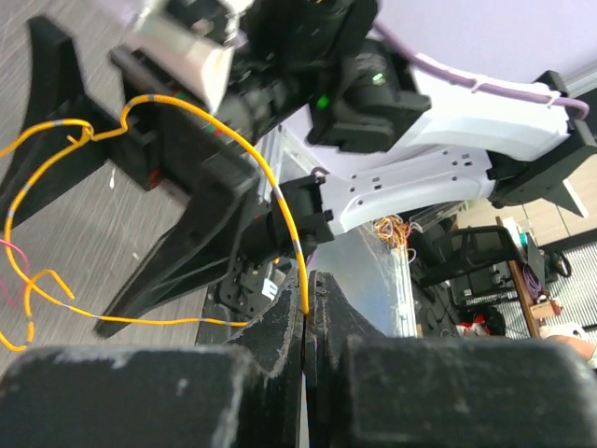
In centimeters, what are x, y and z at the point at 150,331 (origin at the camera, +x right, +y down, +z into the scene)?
(-14.9, 10.9, 41.5)

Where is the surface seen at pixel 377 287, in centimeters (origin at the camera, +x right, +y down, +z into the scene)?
(17.1, 13.8, 86.1)

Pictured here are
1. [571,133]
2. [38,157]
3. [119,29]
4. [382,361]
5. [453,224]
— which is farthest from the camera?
[453,224]

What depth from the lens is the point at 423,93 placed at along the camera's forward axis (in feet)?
0.985

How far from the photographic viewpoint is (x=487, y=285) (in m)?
3.932

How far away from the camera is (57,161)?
0.240 meters

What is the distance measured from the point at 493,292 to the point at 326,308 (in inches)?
168.50

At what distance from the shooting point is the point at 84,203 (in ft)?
1.351

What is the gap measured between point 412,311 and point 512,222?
89.00 inches

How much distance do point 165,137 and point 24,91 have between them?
29.0cm

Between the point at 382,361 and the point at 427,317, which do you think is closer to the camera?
the point at 382,361

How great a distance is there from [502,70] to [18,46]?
0.684 metres

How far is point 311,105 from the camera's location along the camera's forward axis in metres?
0.293

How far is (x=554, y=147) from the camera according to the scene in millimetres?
377

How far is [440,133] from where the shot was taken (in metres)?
0.330

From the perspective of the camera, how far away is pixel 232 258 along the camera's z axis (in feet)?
0.805

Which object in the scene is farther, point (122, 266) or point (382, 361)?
point (122, 266)

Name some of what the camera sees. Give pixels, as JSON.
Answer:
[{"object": "orange-yellow cable", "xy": [282, 205]}]
